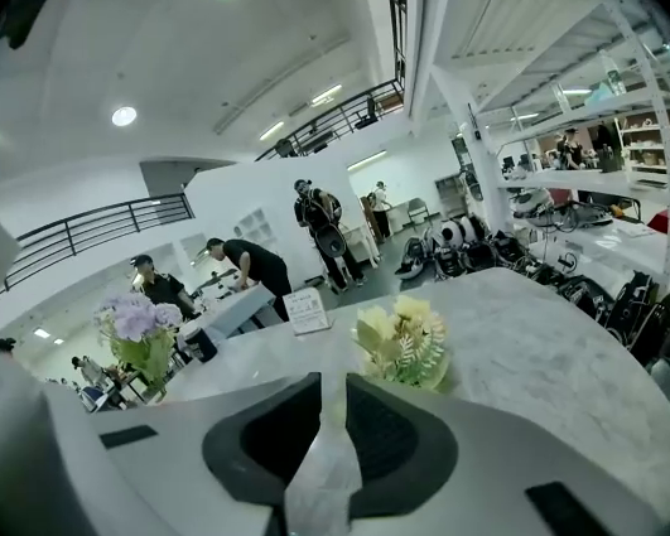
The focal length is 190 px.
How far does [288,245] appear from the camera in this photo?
12.318 feet

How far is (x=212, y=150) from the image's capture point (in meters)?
5.288

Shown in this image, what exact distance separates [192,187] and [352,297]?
4810 millimetres

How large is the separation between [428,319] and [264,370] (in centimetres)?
40.3

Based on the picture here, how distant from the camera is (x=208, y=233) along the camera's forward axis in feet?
13.857

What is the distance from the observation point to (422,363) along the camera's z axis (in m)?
0.169

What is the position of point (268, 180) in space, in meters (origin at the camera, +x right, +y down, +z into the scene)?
(-1.318, -1.745, 3.526)

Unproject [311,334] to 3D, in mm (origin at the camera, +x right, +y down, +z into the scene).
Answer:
(-65, 181, 492)

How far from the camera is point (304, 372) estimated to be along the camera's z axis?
35.5cm

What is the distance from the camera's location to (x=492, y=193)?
183.5 cm

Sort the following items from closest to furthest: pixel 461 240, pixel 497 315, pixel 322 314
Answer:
pixel 497 315 → pixel 322 314 → pixel 461 240

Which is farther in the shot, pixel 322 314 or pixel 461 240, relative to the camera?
pixel 461 240

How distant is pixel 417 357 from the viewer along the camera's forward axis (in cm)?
17.3

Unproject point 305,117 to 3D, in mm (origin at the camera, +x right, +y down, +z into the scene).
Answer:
(-1098, -5814, 6337)

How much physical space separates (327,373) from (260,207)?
393.9cm

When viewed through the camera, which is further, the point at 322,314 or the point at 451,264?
the point at 451,264

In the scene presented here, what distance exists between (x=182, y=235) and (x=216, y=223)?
0.961 meters

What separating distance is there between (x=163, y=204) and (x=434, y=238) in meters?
5.937

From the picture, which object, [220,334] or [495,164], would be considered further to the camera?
[495,164]

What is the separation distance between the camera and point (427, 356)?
16.9 cm

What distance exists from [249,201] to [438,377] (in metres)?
4.284

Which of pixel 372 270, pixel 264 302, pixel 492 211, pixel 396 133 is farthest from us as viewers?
pixel 396 133

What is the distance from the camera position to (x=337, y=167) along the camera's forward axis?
3.329 metres
